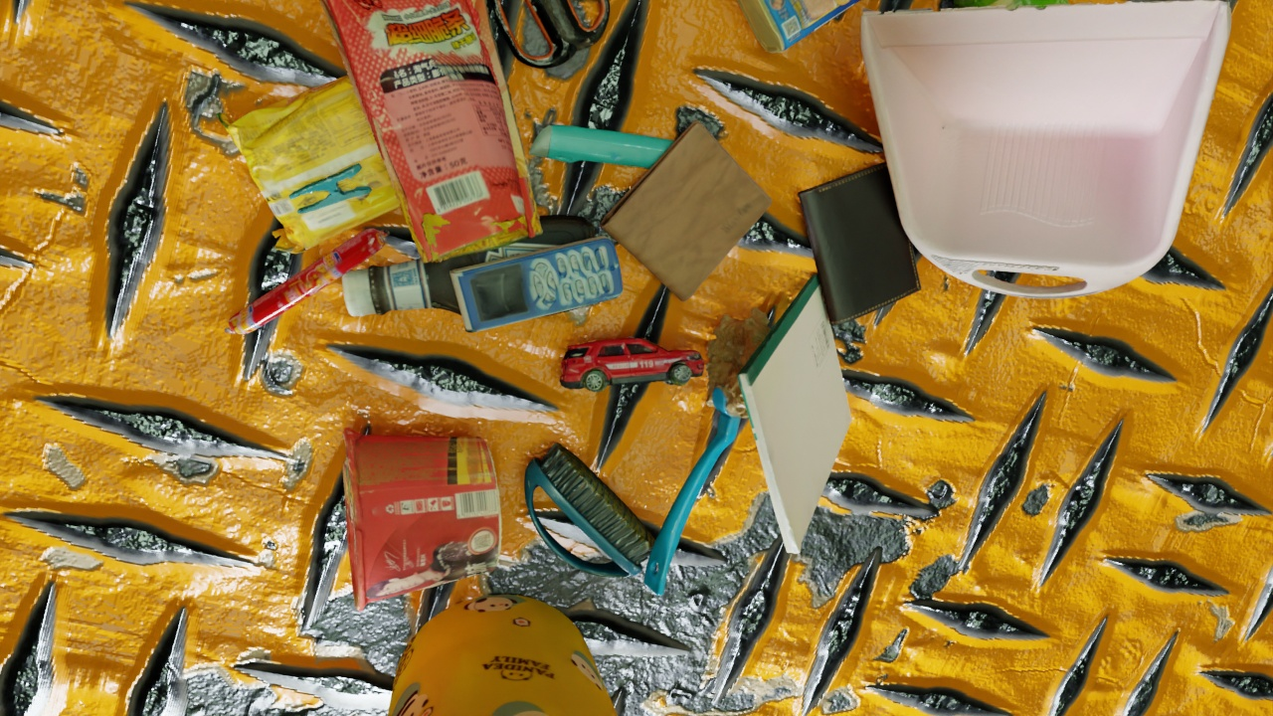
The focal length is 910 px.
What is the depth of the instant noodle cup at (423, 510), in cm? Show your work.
Edges: (359, 433), (359, 610)
Physical span ≈ 13.9 cm
Span in pixels = 610 - 433 = 177 px
Distance = focal length · physical span / span in pixels = 910 · 13.9 / 177 = 71.5 cm
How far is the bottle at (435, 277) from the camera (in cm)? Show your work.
Edges: (345, 305), (597, 234)
Physical span ≈ 20.5 cm
Span in pixels = √((597 - 345)² + (305 - 234)²) = 262 px
Distance = focal length · physical span / span in pixels = 910 · 20.5 / 262 = 71.2 cm
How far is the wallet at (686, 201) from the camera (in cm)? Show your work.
Edges: (735, 160), (640, 263)
Physical span ≈ 11.4 cm
Span in pixels = √((735 - 640)² + (263 - 160)²) = 140 px
Distance = focal length · physical span / span in pixels = 910 · 11.4 / 140 = 74.1 cm
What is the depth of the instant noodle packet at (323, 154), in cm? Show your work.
Edges: (264, 107), (325, 241)
Physical span ≈ 10.7 cm
Span in pixels = √((325 - 264)² + (241 - 107)²) = 147 px
Distance = focal length · physical span / span in pixels = 910 · 10.7 / 147 = 66.2 cm
